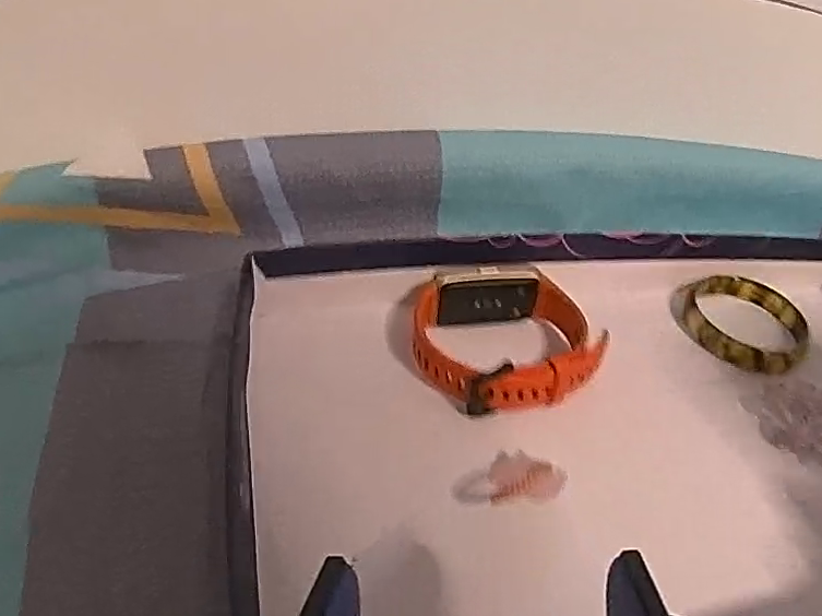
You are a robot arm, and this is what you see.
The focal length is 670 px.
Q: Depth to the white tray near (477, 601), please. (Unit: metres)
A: 0.181 m
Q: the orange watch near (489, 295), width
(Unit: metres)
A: 0.068 m
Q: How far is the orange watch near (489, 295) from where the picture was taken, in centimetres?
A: 25.9 cm
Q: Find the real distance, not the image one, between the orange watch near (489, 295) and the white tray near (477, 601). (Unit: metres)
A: 0.124 m
